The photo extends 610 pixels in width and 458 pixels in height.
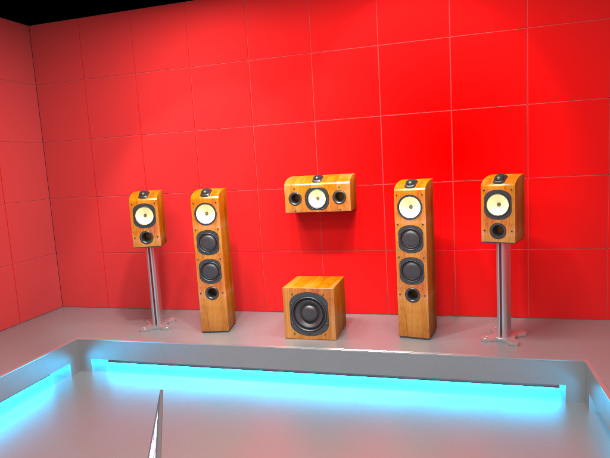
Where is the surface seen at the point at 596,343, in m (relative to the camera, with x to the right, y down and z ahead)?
(1.78, 0.70, 3.23)

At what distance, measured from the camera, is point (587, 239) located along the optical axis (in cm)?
361

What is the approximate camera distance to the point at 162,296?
4582 mm

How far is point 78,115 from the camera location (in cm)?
456

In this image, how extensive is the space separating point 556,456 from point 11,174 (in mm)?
4335

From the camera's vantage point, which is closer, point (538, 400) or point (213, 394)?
point (538, 400)

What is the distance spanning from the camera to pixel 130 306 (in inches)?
184

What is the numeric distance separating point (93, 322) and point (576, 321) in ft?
12.0

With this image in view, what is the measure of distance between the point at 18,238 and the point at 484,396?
3.80 metres

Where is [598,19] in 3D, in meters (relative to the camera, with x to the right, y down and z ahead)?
(1.90, -1.35, 3.41)

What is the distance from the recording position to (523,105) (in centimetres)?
360

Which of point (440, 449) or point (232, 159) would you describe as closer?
point (440, 449)

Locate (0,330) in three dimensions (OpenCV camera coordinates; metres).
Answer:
(-2.43, 0.81, 4.22)

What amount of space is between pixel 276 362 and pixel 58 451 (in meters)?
1.35

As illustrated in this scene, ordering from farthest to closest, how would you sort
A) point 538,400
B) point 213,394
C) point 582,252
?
point 582,252 > point 213,394 > point 538,400

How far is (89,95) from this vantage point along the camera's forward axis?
4504 mm

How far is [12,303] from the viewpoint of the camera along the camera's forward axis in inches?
171

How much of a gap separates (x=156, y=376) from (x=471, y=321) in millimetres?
2284

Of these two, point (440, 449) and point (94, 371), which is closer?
point (440, 449)

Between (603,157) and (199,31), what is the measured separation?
10.1 ft

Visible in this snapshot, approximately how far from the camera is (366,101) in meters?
3.88

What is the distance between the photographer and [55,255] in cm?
482

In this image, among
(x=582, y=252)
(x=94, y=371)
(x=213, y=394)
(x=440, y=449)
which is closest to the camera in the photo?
(x=440, y=449)
